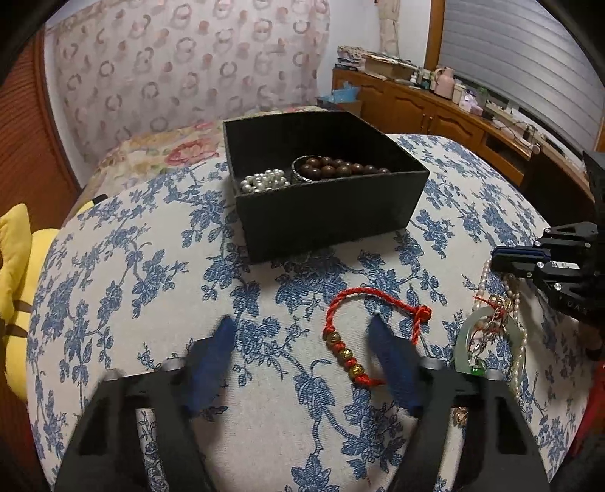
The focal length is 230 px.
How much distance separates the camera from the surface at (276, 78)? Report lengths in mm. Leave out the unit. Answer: 1540
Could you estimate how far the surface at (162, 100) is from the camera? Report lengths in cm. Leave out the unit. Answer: 126.7
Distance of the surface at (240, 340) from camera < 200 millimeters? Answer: yes
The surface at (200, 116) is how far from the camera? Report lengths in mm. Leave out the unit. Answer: 1541
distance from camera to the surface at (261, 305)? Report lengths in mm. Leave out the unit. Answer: 135
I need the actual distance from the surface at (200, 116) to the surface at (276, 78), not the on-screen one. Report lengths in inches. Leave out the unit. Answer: 28.3
